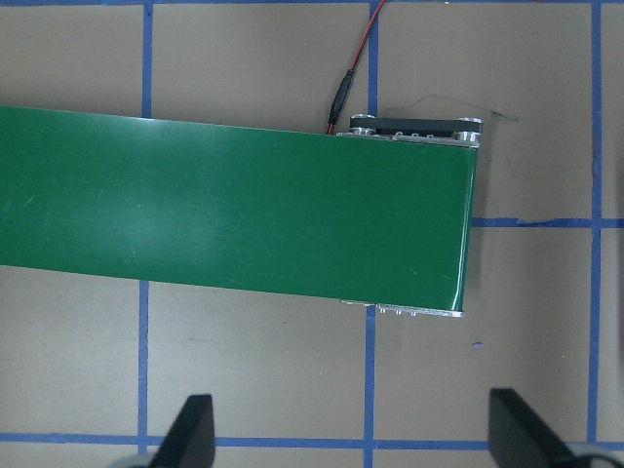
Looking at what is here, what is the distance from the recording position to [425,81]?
0.478 metres

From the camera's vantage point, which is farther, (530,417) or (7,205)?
(7,205)

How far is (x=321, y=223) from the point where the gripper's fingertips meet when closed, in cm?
26.7

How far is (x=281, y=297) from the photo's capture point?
0.483 m

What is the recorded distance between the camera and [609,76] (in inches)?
18.64

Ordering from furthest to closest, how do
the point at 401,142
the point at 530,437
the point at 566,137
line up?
the point at 566,137, the point at 401,142, the point at 530,437

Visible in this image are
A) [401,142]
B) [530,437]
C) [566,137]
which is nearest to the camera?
[530,437]

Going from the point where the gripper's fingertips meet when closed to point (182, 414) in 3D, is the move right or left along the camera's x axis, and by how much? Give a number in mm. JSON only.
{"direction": "left", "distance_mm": 50}

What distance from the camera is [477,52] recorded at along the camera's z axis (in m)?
0.476

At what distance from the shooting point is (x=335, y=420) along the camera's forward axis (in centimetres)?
48.3

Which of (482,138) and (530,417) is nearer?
(530,417)

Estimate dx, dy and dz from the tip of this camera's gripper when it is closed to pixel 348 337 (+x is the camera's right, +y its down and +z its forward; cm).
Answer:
(2.2, 5.4, 32.2)

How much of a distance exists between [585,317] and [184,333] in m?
0.428

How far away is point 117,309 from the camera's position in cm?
48.5

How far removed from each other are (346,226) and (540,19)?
309mm

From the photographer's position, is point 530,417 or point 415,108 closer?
point 530,417

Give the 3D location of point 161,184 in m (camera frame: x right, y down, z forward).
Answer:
(-0.146, -0.043, 0.421)

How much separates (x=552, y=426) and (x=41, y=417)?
0.552m

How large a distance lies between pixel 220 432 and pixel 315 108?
0.362 m

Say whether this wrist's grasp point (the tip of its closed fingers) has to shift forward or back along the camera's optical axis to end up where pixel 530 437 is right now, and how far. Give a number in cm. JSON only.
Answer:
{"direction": "back", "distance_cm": 4.3}

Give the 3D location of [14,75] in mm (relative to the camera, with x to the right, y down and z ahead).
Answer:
(-329, -169, 485)

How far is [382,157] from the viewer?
0.415 meters

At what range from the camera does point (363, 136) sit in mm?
429

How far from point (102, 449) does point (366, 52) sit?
51.4 cm

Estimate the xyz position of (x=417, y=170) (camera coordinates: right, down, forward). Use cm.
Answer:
(9.2, -5.6, 41.5)

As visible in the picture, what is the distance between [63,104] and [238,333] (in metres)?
0.311

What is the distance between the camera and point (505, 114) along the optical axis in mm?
477
